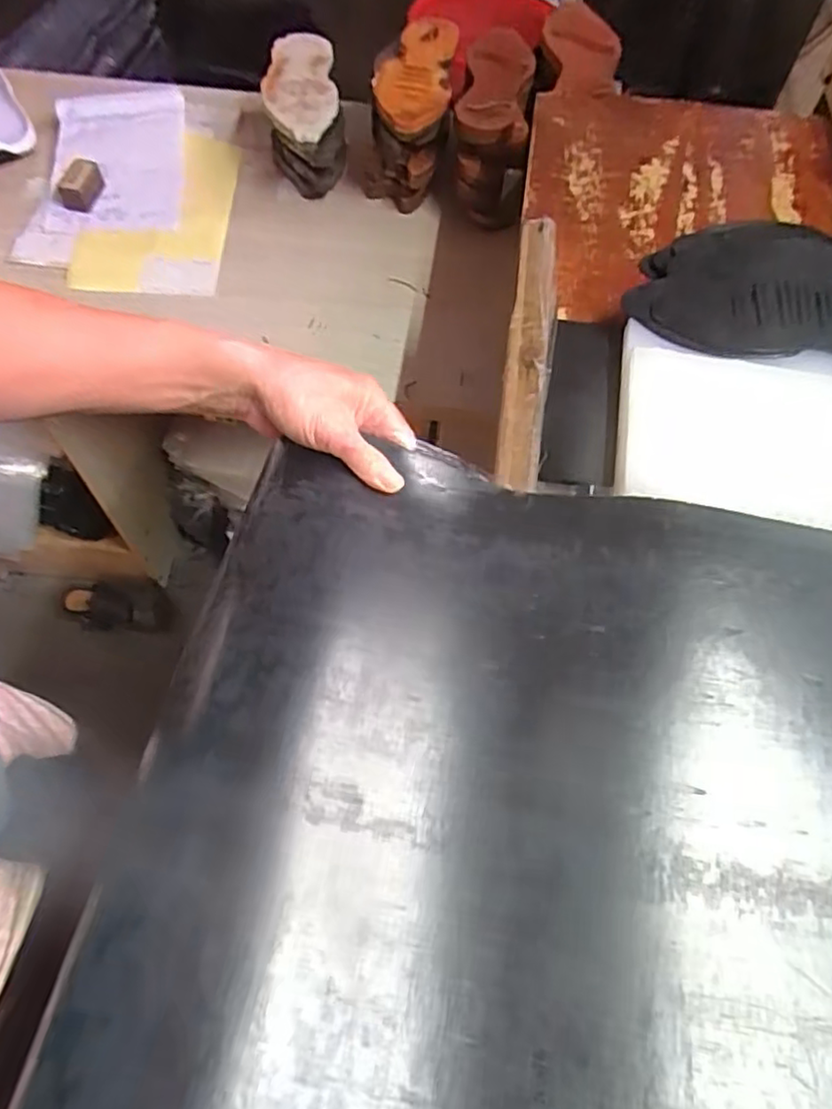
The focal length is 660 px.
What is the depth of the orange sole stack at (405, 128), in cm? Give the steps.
Edge pixels: (423, 18), (402, 213)
Physical size ≈ 30.6 cm
Size in pixels = √((423 - 402)² + (213 - 18)²) = 196 px
Depth = focal length · physical size / size in pixels = 660 · 30.6 / 196 = 103.0 cm
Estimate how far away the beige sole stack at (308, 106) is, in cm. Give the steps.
Edge pixels: (291, 33), (317, 199)
Physical size ≈ 26.1 cm
Size in pixels = √((317 - 291)² + (199 - 33)²) = 168 px
Depth = focal length · physical size / size in pixels = 660 · 26.1 / 168 = 102.5 cm
